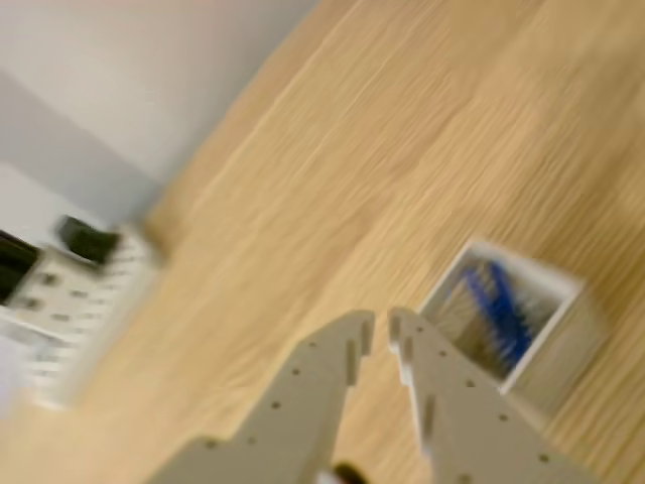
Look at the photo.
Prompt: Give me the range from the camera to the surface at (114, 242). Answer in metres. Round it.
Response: 0.42 metres

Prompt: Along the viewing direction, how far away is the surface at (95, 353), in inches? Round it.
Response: 15 inches

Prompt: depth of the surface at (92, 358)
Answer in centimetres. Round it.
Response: 39 centimetres

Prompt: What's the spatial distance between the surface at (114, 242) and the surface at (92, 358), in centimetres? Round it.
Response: 12 centimetres

